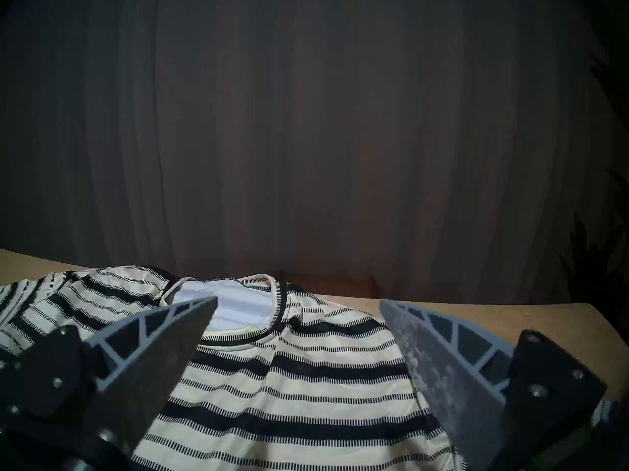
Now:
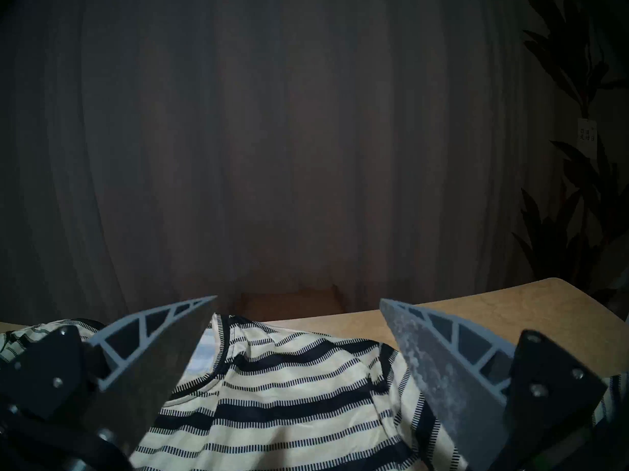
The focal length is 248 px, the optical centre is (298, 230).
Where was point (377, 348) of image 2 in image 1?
hidden
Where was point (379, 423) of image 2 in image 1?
[413, 396]
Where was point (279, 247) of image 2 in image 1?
[325, 232]
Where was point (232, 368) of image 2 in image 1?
[288, 327]
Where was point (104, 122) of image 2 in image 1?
[176, 92]
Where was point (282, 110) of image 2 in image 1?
[348, 98]
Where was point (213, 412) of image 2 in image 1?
[268, 361]
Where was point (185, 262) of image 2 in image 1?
[235, 232]
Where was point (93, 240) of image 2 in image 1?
[154, 200]
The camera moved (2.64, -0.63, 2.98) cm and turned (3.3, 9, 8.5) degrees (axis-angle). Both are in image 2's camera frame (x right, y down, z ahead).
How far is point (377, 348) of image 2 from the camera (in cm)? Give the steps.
Same point in image 1: hidden, so can't triangulate
Depth ≈ 22.6 cm
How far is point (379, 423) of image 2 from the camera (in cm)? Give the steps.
Same point in image 1: (413, 396)
Lens distortion: too large to triangulate
Depth ≈ 16.4 cm
